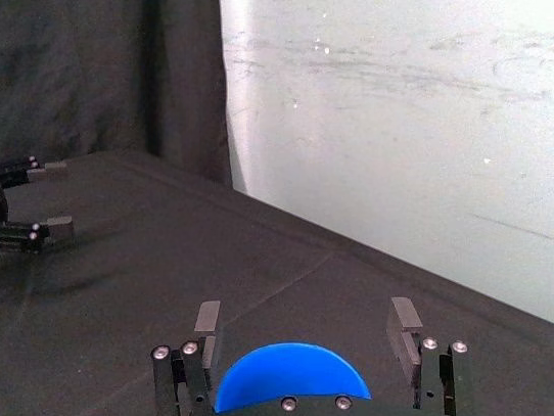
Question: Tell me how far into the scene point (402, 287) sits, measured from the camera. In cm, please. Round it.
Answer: Maybe 38 cm.

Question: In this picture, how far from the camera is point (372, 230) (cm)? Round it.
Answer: It's roughly 78 cm from the lens.

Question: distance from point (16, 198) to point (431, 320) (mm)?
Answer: Looks like 598 mm.

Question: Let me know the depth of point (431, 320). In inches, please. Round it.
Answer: The camera is 13 in from point (431, 320).

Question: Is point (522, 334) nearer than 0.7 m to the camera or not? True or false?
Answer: True

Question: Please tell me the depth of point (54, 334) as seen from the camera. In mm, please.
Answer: Looks like 334 mm.

